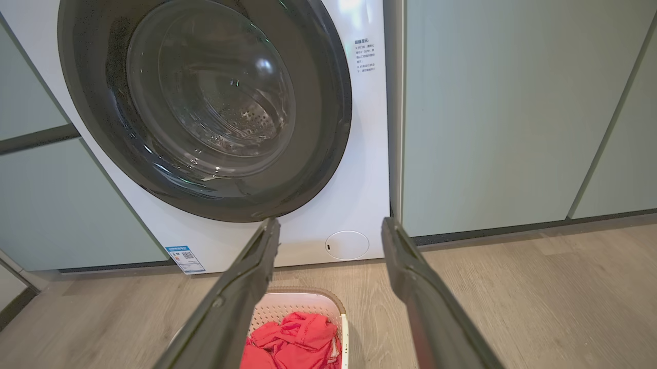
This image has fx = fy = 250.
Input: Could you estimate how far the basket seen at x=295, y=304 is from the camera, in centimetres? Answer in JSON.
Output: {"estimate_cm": 51.0}
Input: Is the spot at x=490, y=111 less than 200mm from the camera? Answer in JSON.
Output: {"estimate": false}
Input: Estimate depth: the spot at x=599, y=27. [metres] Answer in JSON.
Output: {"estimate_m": 0.392}
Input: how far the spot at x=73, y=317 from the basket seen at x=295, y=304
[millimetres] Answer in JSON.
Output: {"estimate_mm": 745}
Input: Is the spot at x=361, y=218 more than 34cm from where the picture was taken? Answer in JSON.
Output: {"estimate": true}
